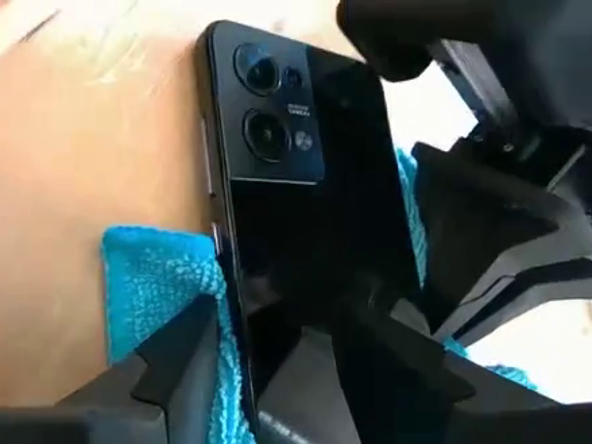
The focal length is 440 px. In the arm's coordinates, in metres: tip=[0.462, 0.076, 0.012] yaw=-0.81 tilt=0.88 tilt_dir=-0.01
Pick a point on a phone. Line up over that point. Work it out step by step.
Phone: at (314, 174)
Where the gripper would land: (276, 316)
Offset right in the image ≈ 0.012 m
Offset up in the image ≈ 0.041 m
Image right, in the arm's axes = (cos(yaw), sin(yaw)) = (cos(-0.81), sin(-0.81)) = (0.689, -0.724)
Image up, in the arm's axes = (-sin(yaw), cos(yaw)) = (0.724, 0.689)
Move = offset right * image right + offset up * image up = 0.012 * (0.689, -0.724) + 0.041 * (0.724, 0.689) = (0.038, 0.020) m
Goal = tip + move = (0.462, 0.076) + (0.038, 0.020) = (0.500, 0.096) m
Distance to move = sqrt(0.038^2 + 0.020^2) = 0.043 m
Already lined up (within 0.02 m)? 0.043 >= 0.02, so no
